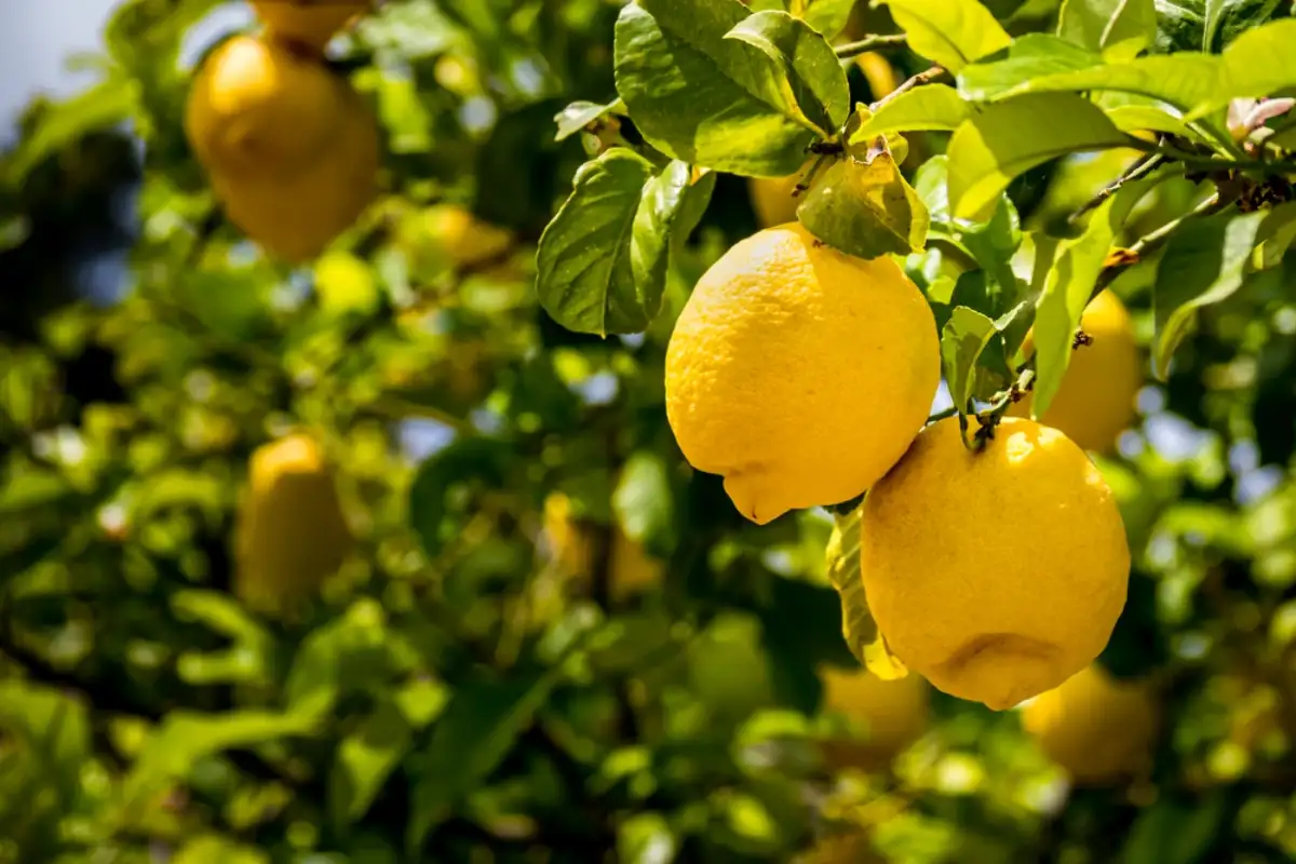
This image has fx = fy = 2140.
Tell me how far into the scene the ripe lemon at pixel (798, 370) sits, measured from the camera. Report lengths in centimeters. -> 60.4 cm
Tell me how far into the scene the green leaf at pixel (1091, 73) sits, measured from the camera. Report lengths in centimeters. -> 54.3 cm
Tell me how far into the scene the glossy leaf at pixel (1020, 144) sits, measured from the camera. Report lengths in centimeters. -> 55.5 cm
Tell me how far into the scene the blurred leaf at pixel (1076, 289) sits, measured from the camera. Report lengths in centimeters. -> 58.8 cm
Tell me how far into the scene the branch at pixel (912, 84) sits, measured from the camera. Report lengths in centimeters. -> 63.6 cm
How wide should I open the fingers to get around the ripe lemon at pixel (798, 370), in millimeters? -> 75 mm
